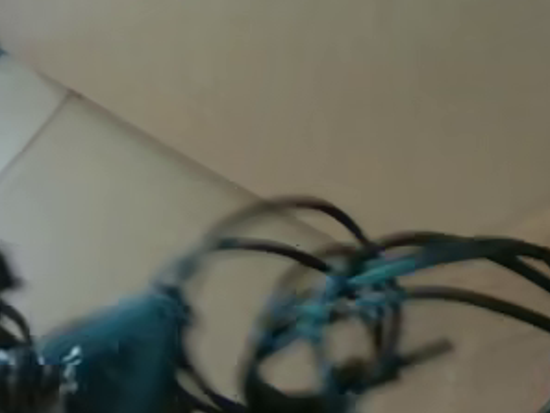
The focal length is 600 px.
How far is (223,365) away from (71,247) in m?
0.31

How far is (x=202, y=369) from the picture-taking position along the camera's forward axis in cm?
101.6

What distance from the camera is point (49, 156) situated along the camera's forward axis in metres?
1.07

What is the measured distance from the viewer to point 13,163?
1057 millimetres

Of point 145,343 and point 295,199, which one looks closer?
point 145,343

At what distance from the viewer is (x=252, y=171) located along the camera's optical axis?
96.8cm

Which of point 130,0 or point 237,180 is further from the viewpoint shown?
point 237,180

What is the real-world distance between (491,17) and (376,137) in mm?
256

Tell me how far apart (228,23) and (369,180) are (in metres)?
0.29

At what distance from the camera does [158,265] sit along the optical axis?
1.05 m

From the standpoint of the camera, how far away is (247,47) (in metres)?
0.68

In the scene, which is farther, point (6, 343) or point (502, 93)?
point (502, 93)

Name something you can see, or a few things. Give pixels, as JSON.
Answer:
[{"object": "cables", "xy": [360, 317]}]

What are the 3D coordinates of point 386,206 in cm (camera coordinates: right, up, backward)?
(16.3, 0.0, -86.7)

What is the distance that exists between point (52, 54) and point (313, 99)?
17.42 inches

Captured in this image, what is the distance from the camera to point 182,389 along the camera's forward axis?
242mm

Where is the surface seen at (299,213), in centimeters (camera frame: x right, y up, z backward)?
(4.4, -1.1, -103.3)

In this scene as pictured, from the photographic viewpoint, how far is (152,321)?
21.7 cm
